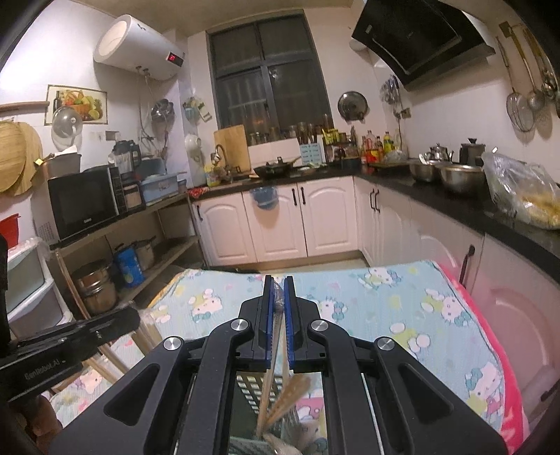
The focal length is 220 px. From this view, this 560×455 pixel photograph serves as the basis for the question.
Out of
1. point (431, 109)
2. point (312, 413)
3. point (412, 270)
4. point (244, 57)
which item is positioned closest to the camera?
point (312, 413)

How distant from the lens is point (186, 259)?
5.383 feet

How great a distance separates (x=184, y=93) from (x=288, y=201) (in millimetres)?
1509

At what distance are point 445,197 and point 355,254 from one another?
1.240 metres

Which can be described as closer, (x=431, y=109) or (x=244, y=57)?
(x=431, y=109)

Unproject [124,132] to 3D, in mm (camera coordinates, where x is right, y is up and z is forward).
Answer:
(-1199, 757, 1228)

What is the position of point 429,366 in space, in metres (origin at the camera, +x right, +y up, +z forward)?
(0.228, -0.206, 0.212)

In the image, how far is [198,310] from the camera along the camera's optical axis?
471 mm

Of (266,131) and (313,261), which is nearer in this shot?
(313,261)

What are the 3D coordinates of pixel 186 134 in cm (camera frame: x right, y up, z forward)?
(-85.4, 88.2, 171.7)

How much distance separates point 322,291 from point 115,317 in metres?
0.432

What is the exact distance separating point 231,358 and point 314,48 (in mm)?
2451

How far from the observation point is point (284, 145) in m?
1.924

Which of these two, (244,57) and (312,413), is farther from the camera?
(244,57)

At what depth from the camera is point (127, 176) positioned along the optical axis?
962mm

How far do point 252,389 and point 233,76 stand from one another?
2.542m

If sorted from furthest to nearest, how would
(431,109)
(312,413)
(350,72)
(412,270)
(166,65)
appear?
(350,72)
(166,65)
(431,109)
(412,270)
(312,413)

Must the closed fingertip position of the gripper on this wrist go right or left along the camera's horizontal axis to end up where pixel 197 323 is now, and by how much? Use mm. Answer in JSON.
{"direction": "left", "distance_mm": 180}

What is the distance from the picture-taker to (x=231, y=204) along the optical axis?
1.576m

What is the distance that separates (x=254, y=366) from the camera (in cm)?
6.5

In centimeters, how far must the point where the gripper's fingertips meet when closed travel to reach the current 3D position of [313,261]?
158.7

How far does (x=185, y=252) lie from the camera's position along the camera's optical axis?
5.374 feet

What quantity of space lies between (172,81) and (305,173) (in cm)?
157.5

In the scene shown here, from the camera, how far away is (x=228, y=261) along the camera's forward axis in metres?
1.745

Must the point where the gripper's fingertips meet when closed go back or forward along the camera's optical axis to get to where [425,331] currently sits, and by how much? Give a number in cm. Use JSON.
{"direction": "forward", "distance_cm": 15.1}

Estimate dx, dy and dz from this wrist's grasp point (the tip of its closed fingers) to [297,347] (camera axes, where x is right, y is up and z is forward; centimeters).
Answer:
(0.6, -0.7, -5.8)

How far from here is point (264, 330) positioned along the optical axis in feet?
0.250
